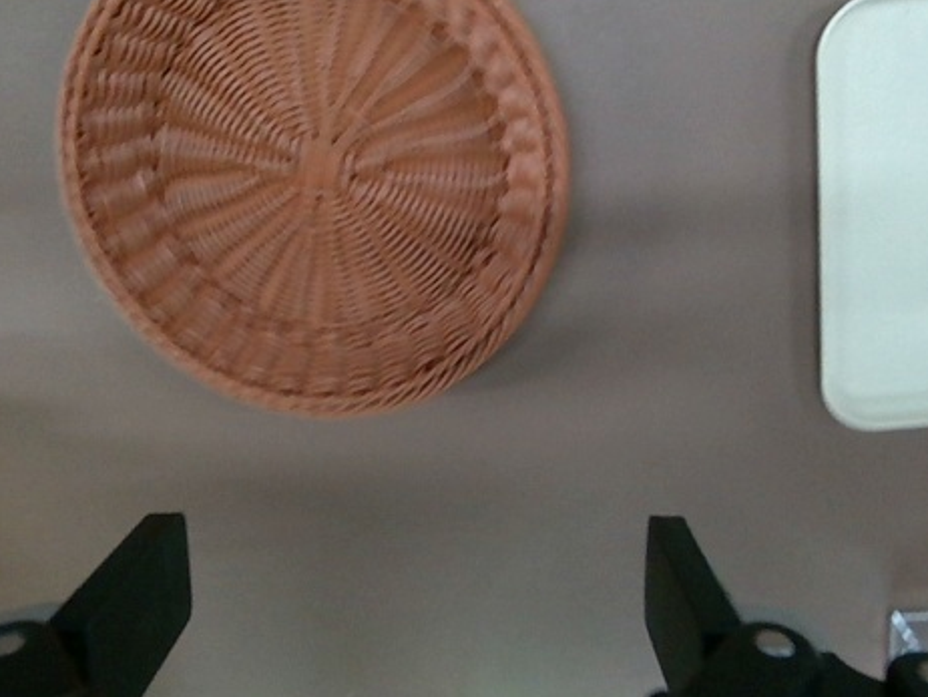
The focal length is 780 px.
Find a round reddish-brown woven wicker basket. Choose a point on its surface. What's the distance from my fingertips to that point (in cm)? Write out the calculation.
Where the fingertips would meet: at (423, 527), depth ≈ 16.3 cm
Round reddish-brown woven wicker basket: at (318, 165), depth ≈ 47.4 cm
Ahead = object depth − fingertip depth = 47.4 − 16.3 = 31.1 cm
Right of the fingertips ≈ -8.7 cm
Down from the fingertips ≈ -12.1 cm
Straight-line distance = √(ahead² + right² + down²) = √(31.1² + (-8.7)² + (-12.1)²) = 34.5 cm
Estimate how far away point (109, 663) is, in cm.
11.7
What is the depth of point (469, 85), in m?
0.451
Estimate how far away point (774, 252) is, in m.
0.478
